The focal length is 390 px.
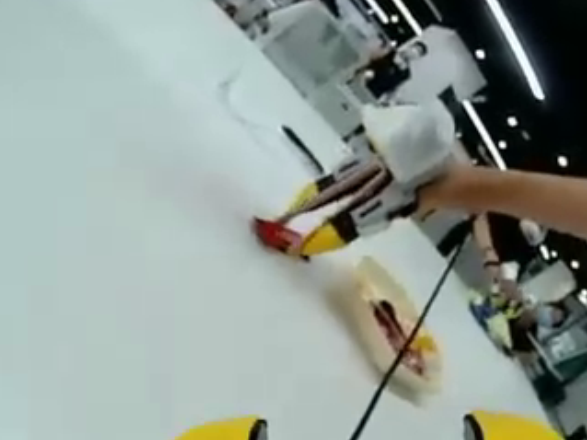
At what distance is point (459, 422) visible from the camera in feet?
1.666

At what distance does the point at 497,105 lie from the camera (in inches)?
185.88

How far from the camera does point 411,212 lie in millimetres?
381

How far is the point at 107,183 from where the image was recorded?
10.40 inches

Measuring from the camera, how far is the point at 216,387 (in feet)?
0.751

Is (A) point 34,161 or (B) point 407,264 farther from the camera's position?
(B) point 407,264

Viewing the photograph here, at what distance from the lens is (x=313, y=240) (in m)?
0.411

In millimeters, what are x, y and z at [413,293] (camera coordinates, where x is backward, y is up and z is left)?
(-760, -151, -242)

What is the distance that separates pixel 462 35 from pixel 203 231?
5662 mm

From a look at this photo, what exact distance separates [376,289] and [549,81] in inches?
173.93

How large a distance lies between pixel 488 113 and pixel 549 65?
1435 millimetres

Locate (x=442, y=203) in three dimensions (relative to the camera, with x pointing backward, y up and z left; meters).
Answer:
(-0.387, 0.018, -0.155)

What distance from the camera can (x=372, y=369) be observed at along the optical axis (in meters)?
0.412

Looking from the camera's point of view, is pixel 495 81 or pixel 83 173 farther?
pixel 495 81

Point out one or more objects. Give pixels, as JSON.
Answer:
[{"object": "shallow container", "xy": [389, 323]}]

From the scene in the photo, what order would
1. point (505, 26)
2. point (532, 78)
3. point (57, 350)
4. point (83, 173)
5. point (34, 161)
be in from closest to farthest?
1. point (57, 350)
2. point (34, 161)
3. point (83, 173)
4. point (505, 26)
5. point (532, 78)

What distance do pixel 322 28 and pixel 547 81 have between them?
3.248m

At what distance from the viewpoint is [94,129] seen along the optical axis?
0.284 m
